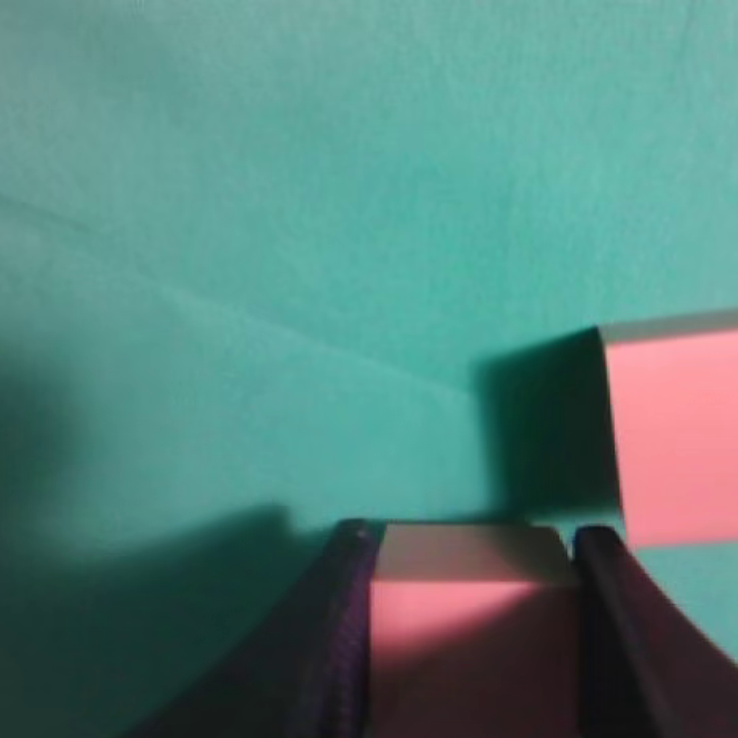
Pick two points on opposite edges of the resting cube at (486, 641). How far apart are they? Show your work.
Actual size: about 2.9 cm
Opposite edges: (372, 641), (576, 641)
Size in pixels = 576 - 372 = 204 px
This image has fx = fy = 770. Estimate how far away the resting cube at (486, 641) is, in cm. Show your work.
Depth = focal length * actual size / size in pixels = 770 * 2.9 / 204 = 10.9 cm
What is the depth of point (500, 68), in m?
0.13
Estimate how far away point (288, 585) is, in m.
0.15
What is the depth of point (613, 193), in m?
0.13
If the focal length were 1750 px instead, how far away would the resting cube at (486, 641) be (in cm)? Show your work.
Depth = focal length * actual size / size in pixels = 1750 * 2.9 / 204 = 24.9 cm
